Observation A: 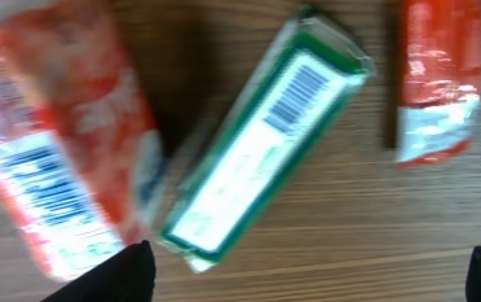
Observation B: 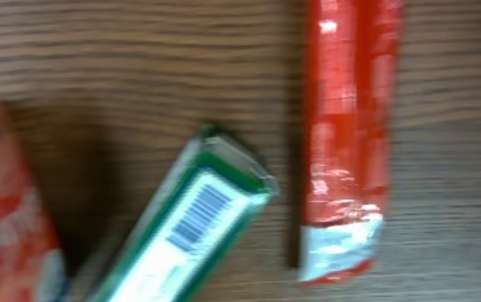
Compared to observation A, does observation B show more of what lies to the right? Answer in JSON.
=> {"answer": "yes"}
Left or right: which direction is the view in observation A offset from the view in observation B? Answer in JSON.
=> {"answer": "left"}
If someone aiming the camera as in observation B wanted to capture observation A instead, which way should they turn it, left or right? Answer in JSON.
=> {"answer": "left"}
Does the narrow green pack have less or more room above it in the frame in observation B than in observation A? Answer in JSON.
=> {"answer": "more"}
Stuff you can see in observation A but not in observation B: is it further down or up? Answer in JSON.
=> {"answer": "down"}
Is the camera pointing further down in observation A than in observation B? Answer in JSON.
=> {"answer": "yes"}
